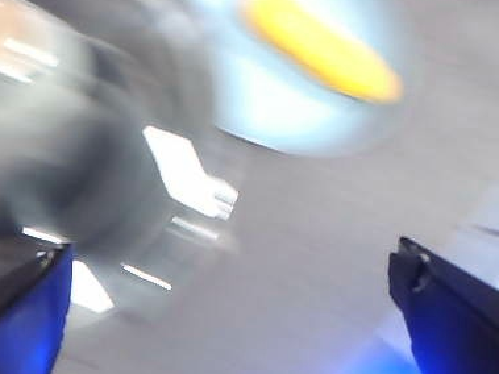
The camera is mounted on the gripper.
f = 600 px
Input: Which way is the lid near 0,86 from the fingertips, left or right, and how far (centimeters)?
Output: 11.1 cm to the left.
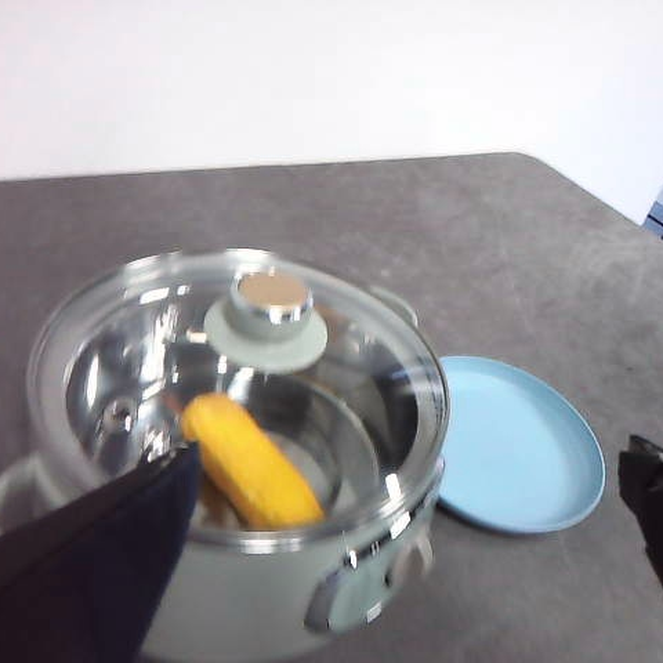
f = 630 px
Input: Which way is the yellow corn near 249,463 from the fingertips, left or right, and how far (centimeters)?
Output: 10.1 cm to the left.
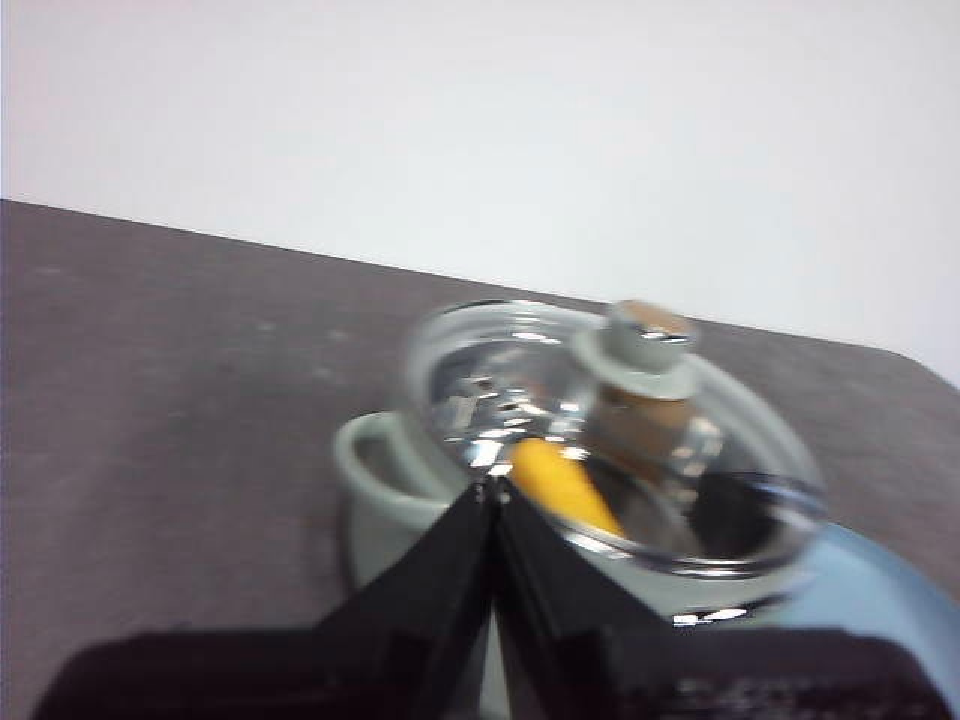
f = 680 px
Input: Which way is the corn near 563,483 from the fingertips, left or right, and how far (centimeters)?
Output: 4.0 cm to the right.
